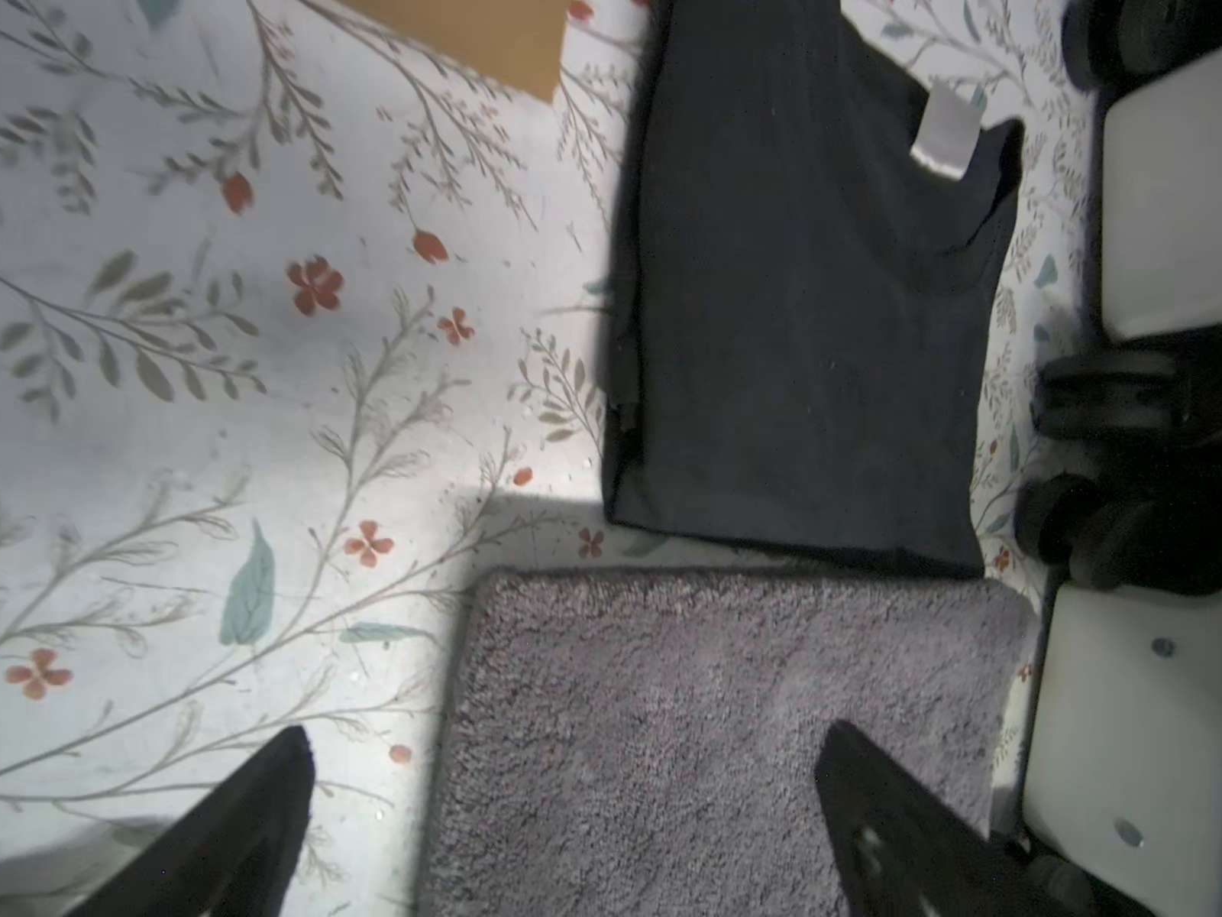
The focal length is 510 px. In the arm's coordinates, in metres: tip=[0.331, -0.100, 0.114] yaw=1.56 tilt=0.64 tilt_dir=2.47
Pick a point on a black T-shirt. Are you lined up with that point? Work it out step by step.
Black T-shirt: pixel (810, 262)
Where the gripper would land, going straight down: (444, 621)
Offset right in the picture ≈ 0.150 m
Offset up in the picture ≈ 0.134 m
Picture right, in the arm's axes = (cos(yaw), sin(yaw)) = (cos(1.56), sin(1.56)) = (0.011, 1.000)
Picture up, in the arm's axes = (-sin(yaw), cos(yaw)) = (-1.000, 0.011)
Move = offset right × picture right + offset up × picture up = 0.150 × (0.011, 1.000) + 0.134 × (-1.000, 0.011) = (-0.132, 0.151) m
Target = tip + move = (0.331, -0.100) + (-0.132, 0.151) = (0.199, 0.051) m
Length of the move = √((-0.132)² + 0.151²) = 0.201 m
Lined up (within 0.02 m)? 0.201 ≥ 0.02, so no
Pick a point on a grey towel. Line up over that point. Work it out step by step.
Grey towel: pixel (648, 695)
Where the gripper would land, going straight down: (444, 621)
Offset right in the picture ≈ 0.068 m
Offset up in the picture ≈ -0.026 m
Picture right, in the arm's axes = (cos(yaw), sin(yaw)) = (cos(1.56), sin(1.56)) = (0.011, 1.000)
Picture up, in the arm's axes = (-sin(yaw), cos(yaw)) = (-1.000, 0.011)
Move = offset right × picture right + offset up × picture up = 0.068 × (0.011, 1.000) + (-0.026) × (-1.000, 0.011) = (0.027, 0.068) m
Target = tip + move = (0.331, -0.100) + (0.027, 0.068) = (0.358, -0.032) m
Length of the move = √(0.027² + 0.068²) = 0.073 m
Lined up before the move (within 0.02 m)? 0.073 ≥ 0.02, so no
